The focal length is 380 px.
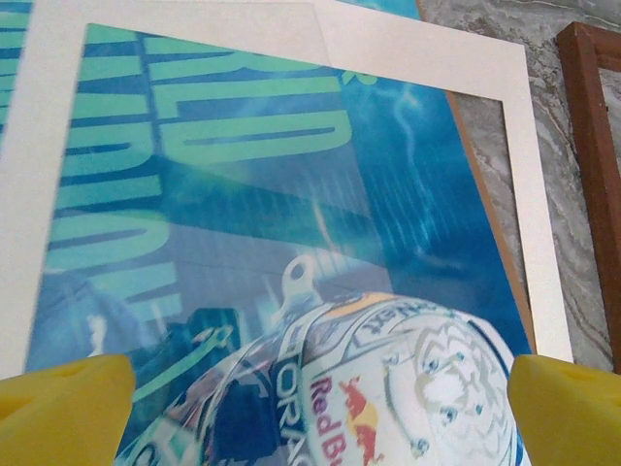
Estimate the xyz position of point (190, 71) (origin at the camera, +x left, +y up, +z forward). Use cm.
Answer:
(6.7, 8.7, 20.4)

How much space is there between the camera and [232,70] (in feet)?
0.690

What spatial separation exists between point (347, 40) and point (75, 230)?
18.7cm

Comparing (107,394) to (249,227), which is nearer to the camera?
(107,394)

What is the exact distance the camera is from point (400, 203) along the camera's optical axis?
0.716ft

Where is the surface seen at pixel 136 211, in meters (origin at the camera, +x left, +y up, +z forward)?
(0.085, 0.011, 0.180)

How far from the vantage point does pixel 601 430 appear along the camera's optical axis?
6.4 cm

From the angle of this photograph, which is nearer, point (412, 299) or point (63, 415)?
point (63, 415)

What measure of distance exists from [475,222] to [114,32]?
0.745ft

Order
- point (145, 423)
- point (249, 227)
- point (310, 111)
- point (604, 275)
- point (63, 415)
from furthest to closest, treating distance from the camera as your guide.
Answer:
1. point (604, 275)
2. point (310, 111)
3. point (249, 227)
4. point (145, 423)
5. point (63, 415)

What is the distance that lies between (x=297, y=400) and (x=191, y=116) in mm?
151

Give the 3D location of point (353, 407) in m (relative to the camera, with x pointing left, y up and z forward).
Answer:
(-0.019, -0.084, 0.183)

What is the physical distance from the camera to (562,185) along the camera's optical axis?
25.7 centimetres

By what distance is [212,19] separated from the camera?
21.5 centimetres

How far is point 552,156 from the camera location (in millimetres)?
261

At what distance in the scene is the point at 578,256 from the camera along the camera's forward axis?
24.6 centimetres

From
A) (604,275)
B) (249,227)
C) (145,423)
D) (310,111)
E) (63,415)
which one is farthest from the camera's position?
(604,275)

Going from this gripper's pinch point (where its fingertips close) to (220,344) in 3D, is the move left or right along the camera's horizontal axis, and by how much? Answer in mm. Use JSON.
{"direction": "left", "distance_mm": 45}

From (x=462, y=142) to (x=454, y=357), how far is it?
0.432 feet

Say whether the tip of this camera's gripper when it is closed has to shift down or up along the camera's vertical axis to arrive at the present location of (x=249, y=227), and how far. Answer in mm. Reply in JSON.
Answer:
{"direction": "up", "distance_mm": 38}

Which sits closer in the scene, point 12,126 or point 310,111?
point 12,126

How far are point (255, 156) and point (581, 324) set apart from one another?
0.726 feet

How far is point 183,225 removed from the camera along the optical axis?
0.184 m

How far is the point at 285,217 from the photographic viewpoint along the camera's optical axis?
0.649ft

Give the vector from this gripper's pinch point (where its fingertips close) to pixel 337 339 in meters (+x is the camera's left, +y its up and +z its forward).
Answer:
(-0.010, -0.018, 0.097)

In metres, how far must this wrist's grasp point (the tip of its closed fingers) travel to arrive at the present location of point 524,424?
0.048
